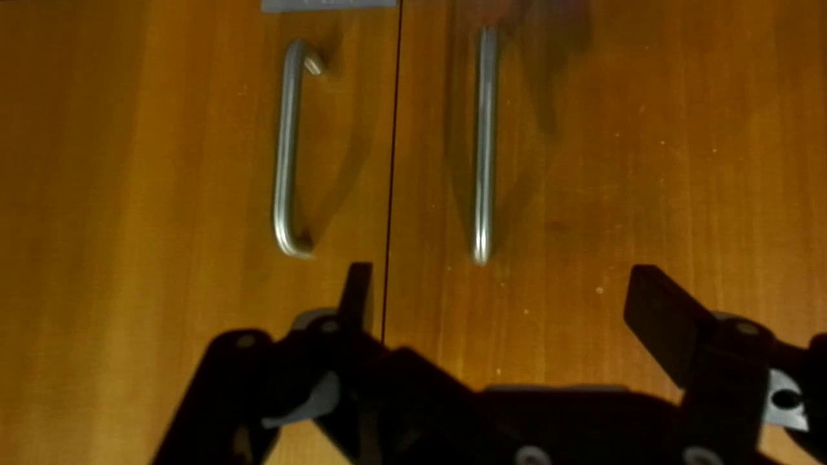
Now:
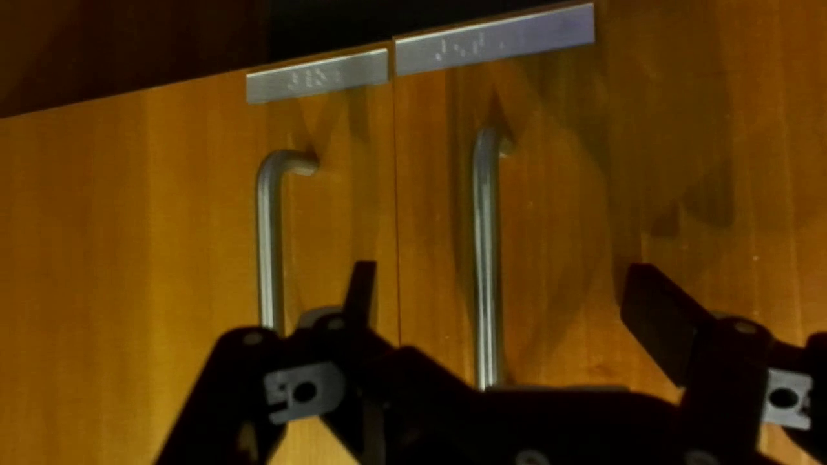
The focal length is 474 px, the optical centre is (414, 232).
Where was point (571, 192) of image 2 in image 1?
[539, 97]
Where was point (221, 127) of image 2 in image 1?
[231, 30]
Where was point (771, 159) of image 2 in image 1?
[674, 81]
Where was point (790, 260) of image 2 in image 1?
[684, 149]
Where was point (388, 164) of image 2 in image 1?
[391, 71]
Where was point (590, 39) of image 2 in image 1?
out of view
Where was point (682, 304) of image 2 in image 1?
on the gripper
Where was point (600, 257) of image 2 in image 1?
[558, 145]
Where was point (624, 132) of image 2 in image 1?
[579, 57]
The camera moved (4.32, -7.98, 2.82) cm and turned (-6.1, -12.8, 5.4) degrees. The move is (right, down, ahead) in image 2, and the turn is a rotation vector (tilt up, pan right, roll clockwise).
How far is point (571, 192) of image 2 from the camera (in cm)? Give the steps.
Match in image 1: (539, 97)
Lens distortion: small
Corrected for the turn = (539, 97) rotated by (6.1, 12.8, -5.4) degrees = (651, 7)
Disparity in y = 7 − 192 = -185 px
Pixels from centre = 7 − 232 = -225 px
Depth = (focal length × move down − pixels from centre × move ahead) ÷ disparity = (474 × (-7.98) − (-225) × 2.82) ÷ (-185) = (-3782.52 − (-634.5)) ÷ (-185) = -3148.02 ÷ (-185) = 17.0 cm
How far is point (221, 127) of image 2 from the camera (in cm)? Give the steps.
Match in image 1: (231, 30)
Lens distortion: small
Corrected for the turn = (231, 30) rotated by (6.1, 12.8, -5.4) degrees = (319, -4)
Disparity in y = -4 − 127 = -131 px
Pixels from centre = -4 − 232 = -236 px
Depth = (focal length × move down − pixels from centre × move ahead) ÷ disparity = (474 × (-7.98) − (-236) × 2.82) ÷ (-131) = (-3782.52 − (-665.52)) ÷ (-131) = -3117 ÷ (-131) = 23.8 cm
